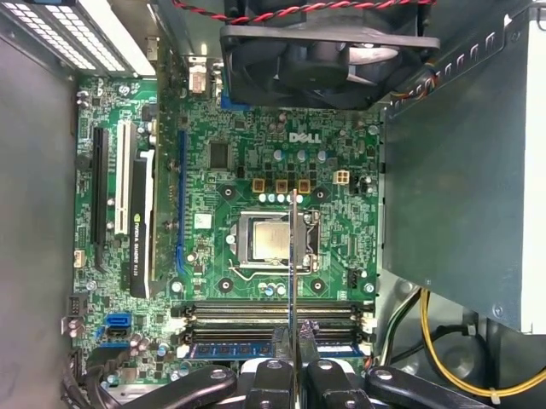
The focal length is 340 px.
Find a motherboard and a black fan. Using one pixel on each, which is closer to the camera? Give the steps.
Motherboard: at (192, 176), depth ≈ 27.1 cm
Black fan: at (338, 67), depth ≈ 16.9 cm
Depths: 16.9 < 27.1
Closer to the camera: black fan
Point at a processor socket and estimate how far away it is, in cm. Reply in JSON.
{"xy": [260, 246], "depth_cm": 27.0}
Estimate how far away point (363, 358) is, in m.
0.28
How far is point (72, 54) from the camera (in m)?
0.23
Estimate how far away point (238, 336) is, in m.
0.27
